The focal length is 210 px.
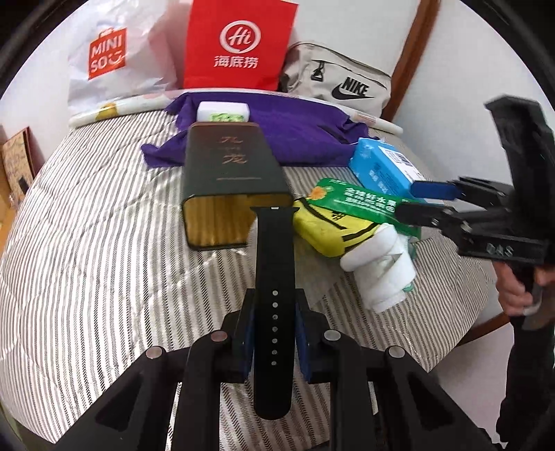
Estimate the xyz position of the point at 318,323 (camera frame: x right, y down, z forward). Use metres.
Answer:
(0.020, 0.037, 0.089)

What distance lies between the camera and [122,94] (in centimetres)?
25.8

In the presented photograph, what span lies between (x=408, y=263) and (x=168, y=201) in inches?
9.26

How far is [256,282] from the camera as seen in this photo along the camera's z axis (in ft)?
0.361

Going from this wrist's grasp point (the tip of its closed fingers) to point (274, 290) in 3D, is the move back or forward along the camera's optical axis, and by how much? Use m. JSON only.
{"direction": "back", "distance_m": 0.022}

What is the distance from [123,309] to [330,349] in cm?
14.8

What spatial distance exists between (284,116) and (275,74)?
0.146 meters

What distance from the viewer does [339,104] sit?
1.465 ft

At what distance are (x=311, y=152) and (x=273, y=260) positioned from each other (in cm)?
20.1

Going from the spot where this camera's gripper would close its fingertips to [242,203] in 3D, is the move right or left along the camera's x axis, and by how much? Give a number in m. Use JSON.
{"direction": "left", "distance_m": 0.021}

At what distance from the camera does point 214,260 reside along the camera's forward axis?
17.1 centimetres

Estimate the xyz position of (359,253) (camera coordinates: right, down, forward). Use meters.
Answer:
(0.068, 0.010, 0.161)

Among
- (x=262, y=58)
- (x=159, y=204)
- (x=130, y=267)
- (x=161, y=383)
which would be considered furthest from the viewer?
(x=262, y=58)

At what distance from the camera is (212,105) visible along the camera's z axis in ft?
0.914

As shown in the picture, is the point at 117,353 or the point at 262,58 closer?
the point at 117,353

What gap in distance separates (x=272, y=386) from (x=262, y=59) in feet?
1.794

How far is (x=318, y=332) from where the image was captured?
0.083 metres

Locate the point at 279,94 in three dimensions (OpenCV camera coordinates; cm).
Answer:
(1.1, -31.2, 37.5)

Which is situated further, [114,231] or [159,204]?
[159,204]

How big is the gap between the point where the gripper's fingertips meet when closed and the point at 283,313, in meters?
0.027

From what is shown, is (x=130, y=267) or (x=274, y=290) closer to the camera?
(x=274, y=290)

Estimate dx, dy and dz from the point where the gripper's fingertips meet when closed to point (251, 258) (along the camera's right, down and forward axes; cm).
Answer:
(-1.9, -2.0, 4.8)

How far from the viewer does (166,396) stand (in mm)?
52

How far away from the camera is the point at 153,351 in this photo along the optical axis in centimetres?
6.3

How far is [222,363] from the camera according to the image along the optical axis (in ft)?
0.221

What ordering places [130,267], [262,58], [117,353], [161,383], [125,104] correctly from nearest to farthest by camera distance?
[161,383]
[117,353]
[130,267]
[125,104]
[262,58]

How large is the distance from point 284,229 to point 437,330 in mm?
219
